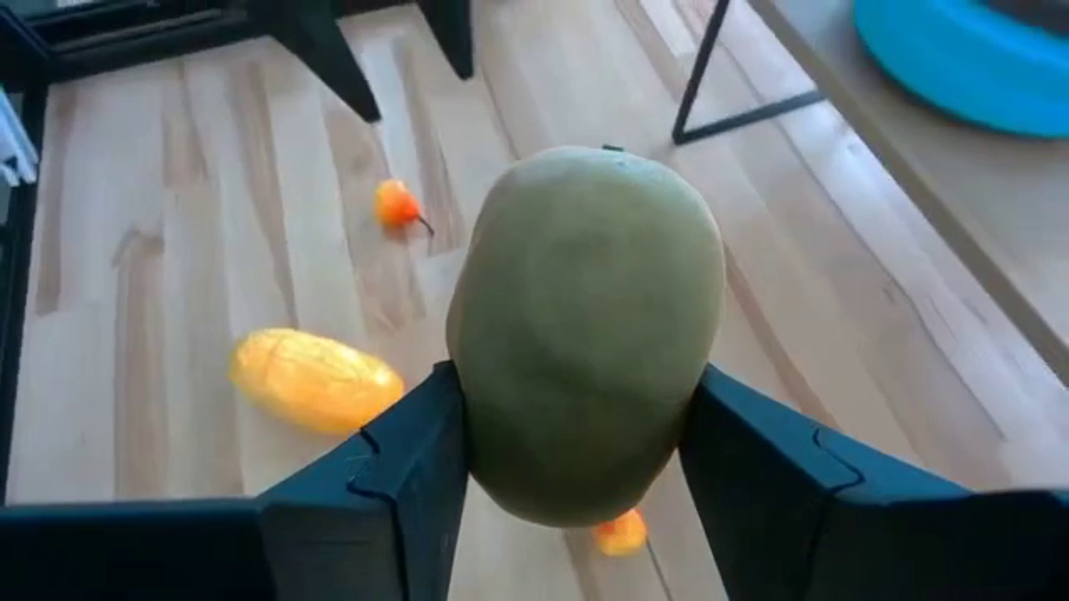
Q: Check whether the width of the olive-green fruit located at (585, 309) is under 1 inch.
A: no
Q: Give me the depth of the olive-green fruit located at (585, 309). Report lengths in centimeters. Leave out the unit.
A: 8.4
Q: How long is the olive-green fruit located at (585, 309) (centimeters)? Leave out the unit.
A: 6.6
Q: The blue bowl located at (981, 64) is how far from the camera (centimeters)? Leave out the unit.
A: 21.2
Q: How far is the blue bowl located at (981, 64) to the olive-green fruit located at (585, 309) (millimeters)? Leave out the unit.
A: 231
